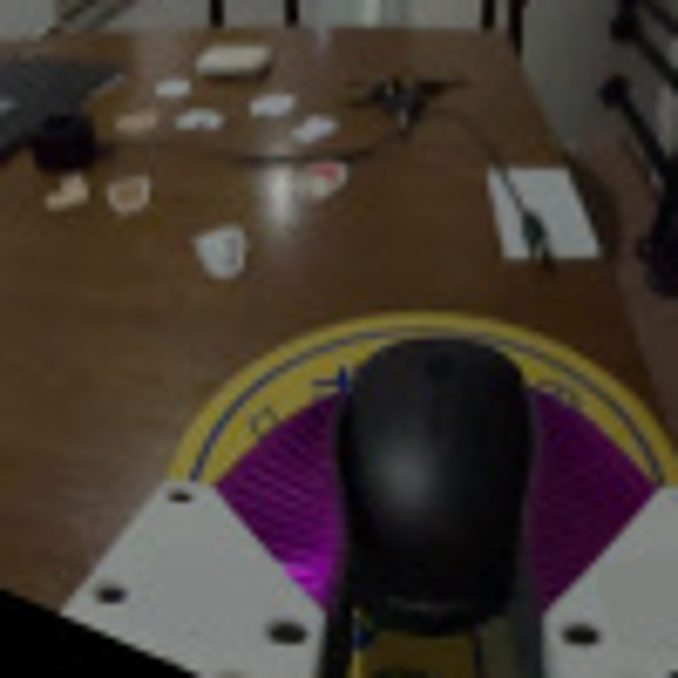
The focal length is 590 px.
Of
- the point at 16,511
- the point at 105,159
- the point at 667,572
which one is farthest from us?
the point at 105,159

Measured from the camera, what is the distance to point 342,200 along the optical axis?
0.393 meters

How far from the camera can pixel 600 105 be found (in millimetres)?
1424

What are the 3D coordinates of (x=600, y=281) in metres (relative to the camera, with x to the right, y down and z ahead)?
(0.151, -0.029, 0.322)

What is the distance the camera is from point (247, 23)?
113.48 inches

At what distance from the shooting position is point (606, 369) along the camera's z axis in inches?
11.01

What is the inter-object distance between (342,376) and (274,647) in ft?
0.694

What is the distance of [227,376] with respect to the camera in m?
0.295

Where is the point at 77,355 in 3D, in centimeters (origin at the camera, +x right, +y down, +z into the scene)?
(-14.3, 1.7, 30.4)

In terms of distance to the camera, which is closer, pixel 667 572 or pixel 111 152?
pixel 667 572

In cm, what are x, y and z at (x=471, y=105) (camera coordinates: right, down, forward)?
(11.6, -20.5, 48.7)

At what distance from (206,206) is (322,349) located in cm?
15.6

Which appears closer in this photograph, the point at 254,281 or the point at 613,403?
the point at 613,403

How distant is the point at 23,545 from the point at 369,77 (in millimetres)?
496

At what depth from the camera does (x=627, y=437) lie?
0.249 m

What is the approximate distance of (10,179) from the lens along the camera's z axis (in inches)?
16.85

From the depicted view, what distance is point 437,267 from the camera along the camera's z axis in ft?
1.121

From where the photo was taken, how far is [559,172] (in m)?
0.405

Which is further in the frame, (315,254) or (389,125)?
(389,125)

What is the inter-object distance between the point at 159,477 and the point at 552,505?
0.633ft

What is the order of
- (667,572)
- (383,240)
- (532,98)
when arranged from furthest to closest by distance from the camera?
(532,98) > (383,240) > (667,572)

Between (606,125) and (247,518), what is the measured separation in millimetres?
1686

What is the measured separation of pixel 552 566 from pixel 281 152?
1.310 feet
